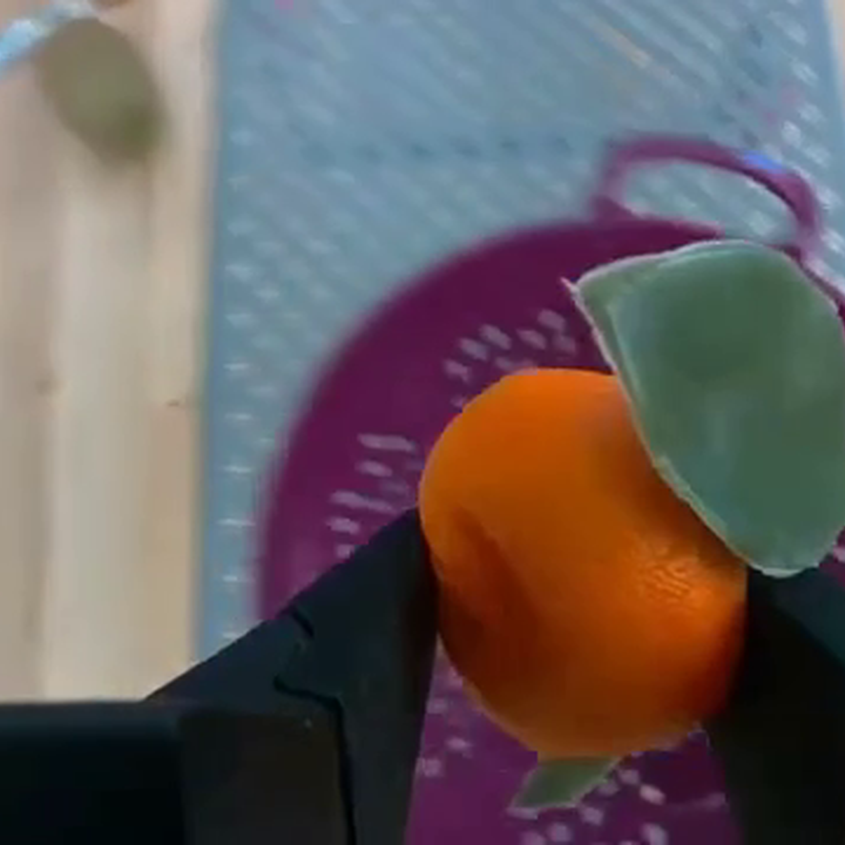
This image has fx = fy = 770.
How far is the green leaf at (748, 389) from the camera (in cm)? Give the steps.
True size ≈ 2.4 cm
Edge pixels: (658, 468), (837, 312)
Size in the image = √((837 - 658)² + (468 - 312)²) = 237 px
Distance = focal length · true size / size in the image = 770 · 2.4 / 237 = 7.8 cm
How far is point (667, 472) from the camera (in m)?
0.078
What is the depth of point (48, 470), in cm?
35.7
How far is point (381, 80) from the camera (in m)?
0.407
